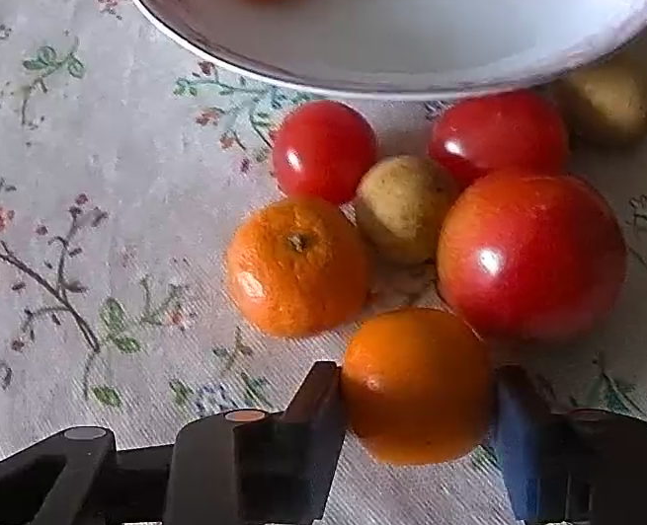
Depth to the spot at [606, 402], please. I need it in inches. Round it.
6 inches

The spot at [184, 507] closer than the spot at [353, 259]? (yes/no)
yes

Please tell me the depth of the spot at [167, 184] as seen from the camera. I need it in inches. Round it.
8 inches

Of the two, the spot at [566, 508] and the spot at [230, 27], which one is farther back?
the spot at [230, 27]

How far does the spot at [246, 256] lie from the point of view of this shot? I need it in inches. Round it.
6 inches

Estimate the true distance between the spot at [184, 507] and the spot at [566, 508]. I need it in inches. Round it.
2 inches

